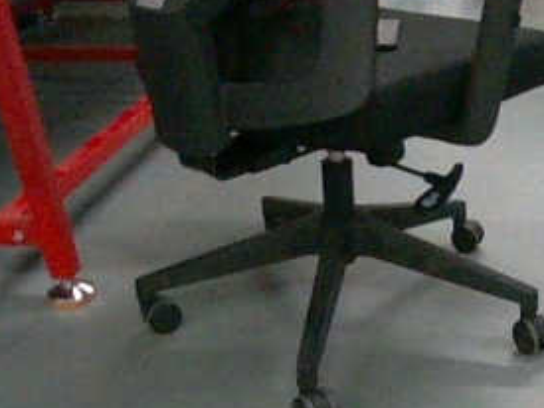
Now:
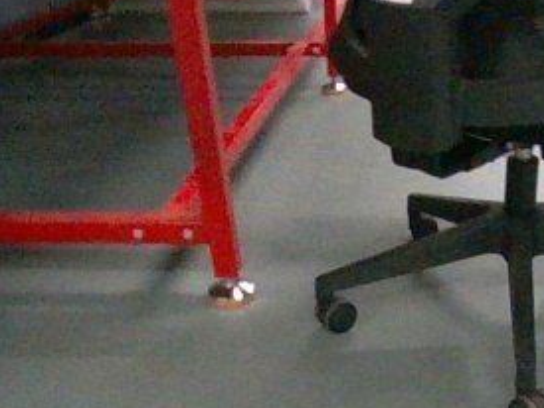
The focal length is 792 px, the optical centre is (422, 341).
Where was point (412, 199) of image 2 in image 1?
[265, 201]
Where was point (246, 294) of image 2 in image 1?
[86, 294]
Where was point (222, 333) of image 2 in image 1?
[51, 334]
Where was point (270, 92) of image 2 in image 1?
hidden
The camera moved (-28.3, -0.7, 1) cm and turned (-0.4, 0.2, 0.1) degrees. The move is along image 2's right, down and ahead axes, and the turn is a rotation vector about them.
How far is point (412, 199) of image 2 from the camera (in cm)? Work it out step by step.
Same point in image 1: (265, 201)
Lens distortion: small
With the camera's turn undone = (265, 201) rotated by (0.4, -0.2, -0.1) degrees = (262, 195)
Disparity in x = 262 - 412 = -150 px
Pixels from centre = 262 - 422 = -160 px
Depth = (focal length · move right - pixels from centre · move ahead) / disparity = (792 · (-28.3) - (-160) · 1) / (-150) = (-22413.6 - (-160)) / (-150) = -22253.6 / (-150) = 148.4 cm
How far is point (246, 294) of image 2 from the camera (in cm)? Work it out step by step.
Same point in image 1: (86, 294)
Lens distortion: small
With the camera's turn undone = (86, 294) rotated by (0.4, -0.2, -0.1) degrees = (82, 289)
Disparity in x = 82 - 246 = -164 px
Pixels from centre = 82 - 422 = -340 px
Depth = (focal length · move right - pixels from centre · move ahead) / disparity = (792 · (-28.3) - (-340) · 1) / (-164) = (-22413.6 - (-340)) / (-164) = -22073.6 / (-164) = 134.6 cm
